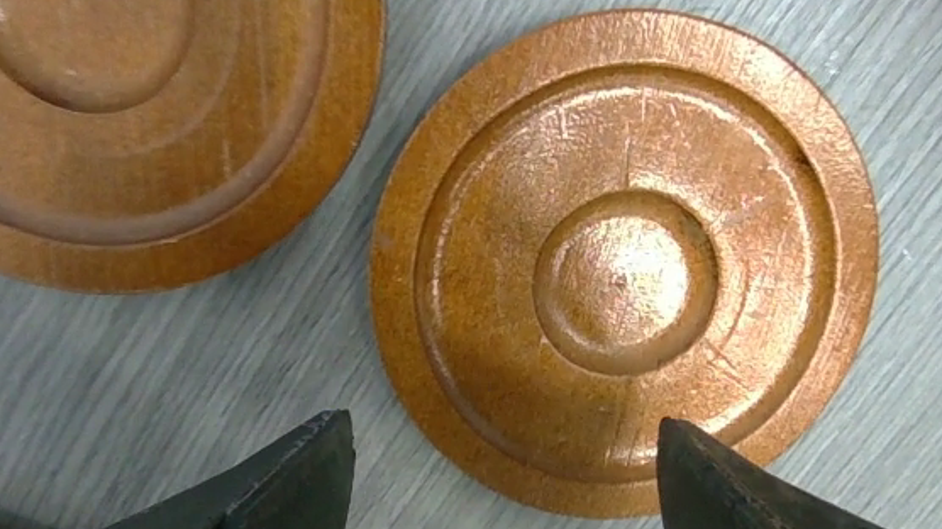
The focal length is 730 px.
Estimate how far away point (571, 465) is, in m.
0.172
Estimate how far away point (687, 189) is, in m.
0.155
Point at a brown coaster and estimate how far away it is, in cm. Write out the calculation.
Position in the image: (627, 248)
Edges: (386, 364), (859, 155)
Size in pixels = sqrt((859 - 386)**2 + (364 - 155)**2) = 517 px
Real size ~ 11.0 cm
Depth = focal length * real size / size in pixels = 730 * 11.0 / 517 = 15.5 cm
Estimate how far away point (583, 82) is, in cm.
14.6
